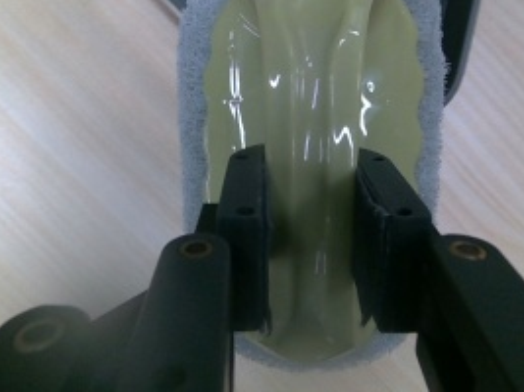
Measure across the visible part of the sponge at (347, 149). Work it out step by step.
Real size ≈ 7.8 cm
Endpoints: (183, 149), (440, 149)
Size in the image = 440 - 183 = 257 px
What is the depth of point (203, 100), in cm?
11.6
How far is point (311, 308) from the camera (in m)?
0.096
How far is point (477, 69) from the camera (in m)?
0.228
